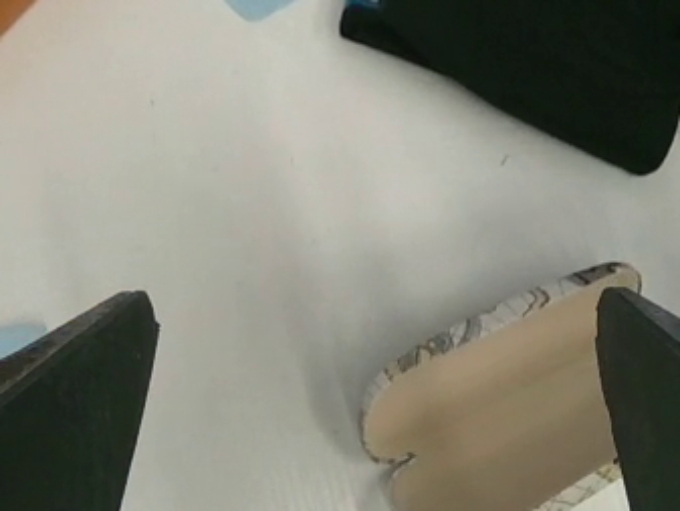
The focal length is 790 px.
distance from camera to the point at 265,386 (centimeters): 35.7
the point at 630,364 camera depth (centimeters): 12.6
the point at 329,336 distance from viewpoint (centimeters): 37.2
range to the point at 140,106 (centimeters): 38.1
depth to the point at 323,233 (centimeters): 38.7
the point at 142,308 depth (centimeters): 14.4
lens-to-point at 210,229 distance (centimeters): 37.2
